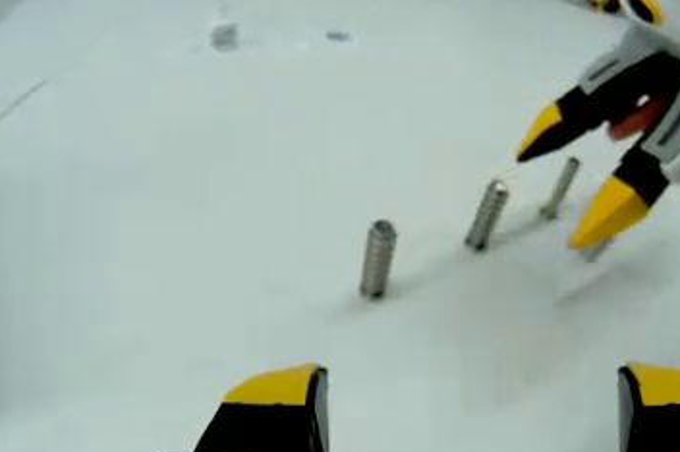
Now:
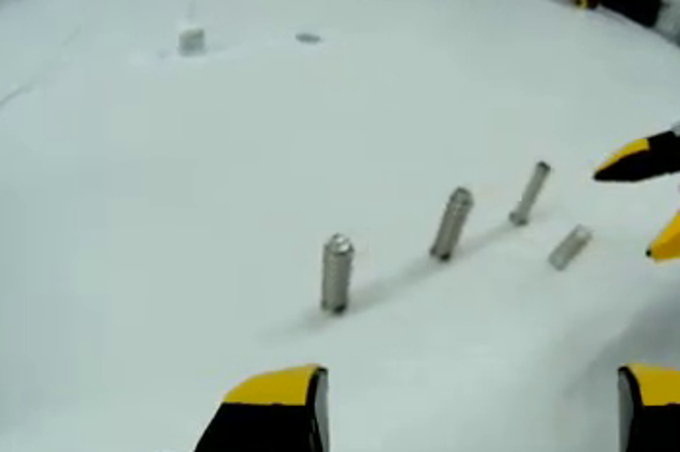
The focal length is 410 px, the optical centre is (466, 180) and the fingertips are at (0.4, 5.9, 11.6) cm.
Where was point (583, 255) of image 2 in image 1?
[612, 248]
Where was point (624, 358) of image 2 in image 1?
[643, 352]
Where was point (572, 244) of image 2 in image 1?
[602, 236]
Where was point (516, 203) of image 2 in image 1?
[547, 197]
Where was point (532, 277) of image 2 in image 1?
[563, 268]
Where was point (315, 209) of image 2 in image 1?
[348, 201]
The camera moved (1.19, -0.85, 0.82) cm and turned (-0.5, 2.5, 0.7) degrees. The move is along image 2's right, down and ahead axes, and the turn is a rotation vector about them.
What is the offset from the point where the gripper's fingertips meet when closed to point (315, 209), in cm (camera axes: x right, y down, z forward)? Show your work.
In image 1: (348, 201)
Lens distortion: too large to triangulate
Estimated depth ≈ 28.5 cm
Right of the camera ≈ -11.0 cm
Down from the camera ≈ 2.1 cm
From the fingertips = (right, down, depth) − fingertips = (-11.0, 2.1, 28.5) − (0.4, 5.9, 11.6) = (-11.4, -3.8, 16.9) cm
Is that point where the fingertips would close? no
